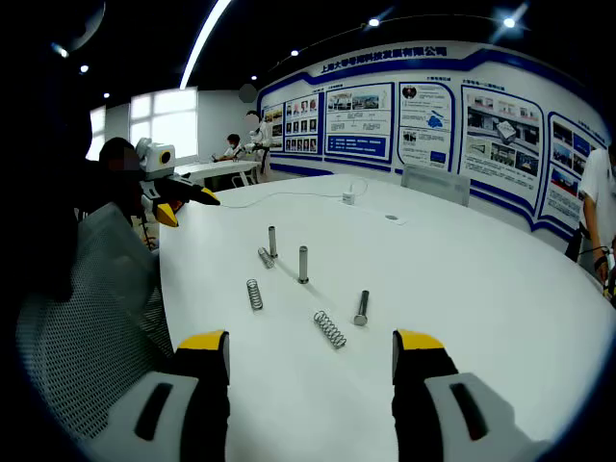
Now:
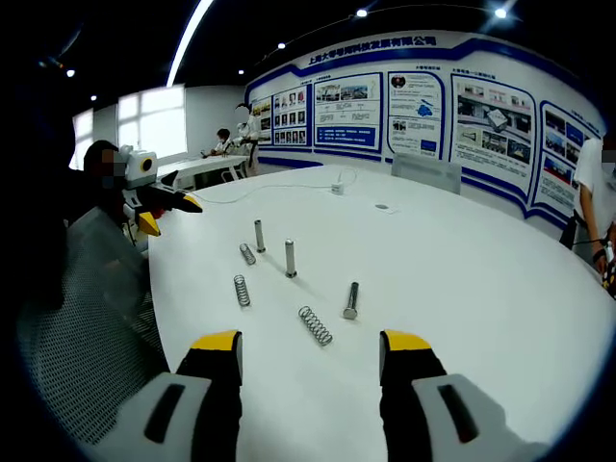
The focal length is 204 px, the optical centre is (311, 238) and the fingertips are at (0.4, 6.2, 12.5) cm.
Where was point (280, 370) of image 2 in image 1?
[292, 372]
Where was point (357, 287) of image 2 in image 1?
[367, 294]
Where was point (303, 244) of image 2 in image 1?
[315, 252]
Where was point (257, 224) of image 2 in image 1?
[271, 230]
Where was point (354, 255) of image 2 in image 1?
[364, 264]
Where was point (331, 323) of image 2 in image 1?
[342, 329]
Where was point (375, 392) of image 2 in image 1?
[387, 393]
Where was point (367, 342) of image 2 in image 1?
[376, 346]
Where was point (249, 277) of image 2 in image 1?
[262, 282]
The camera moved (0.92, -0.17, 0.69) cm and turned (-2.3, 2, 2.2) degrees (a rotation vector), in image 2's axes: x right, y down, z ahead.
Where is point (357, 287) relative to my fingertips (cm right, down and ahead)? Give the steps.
Match in image 1: (367, 294)
Lens distortion: small
With the camera's turn undone = (367, 294) rotated by (2.3, -2, -2.2) degrees = (361, 283)
Parallax in x = 361 - 357 = 4 px, too small to triangulate
Depth by eye: about 26.1 cm
Right of the camera: about 6.1 cm
Down from the camera: about 6.5 cm
Offset = (right, down, depth) - fingertips = (6.1, 6.5, 26.1) - (0.4, 6.2, 12.5) = (5.7, 0.3, 13.6) cm
Between the fingers? no
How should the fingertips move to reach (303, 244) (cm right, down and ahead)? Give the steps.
Match in image 1: (315, 252)
Lens distortion: small
With the camera's turn undone = (315, 252) rotated by (2.3, -2, -2.2) degrees = (308, 244)
Parallax in x = 308 - 303 = 5 px, too small to triangulate
Depth by eye: about 38.0 cm
Right of the camera: about -1.5 cm
Down from the camera: about 1.3 cm
Offset = (right, down, depth) - fingertips = (-1.5, 1.3, 38.0) - (0.4, 6.2, 12.5) = (-1.9, -4.9, 25.5) cm
Between the fingers? no
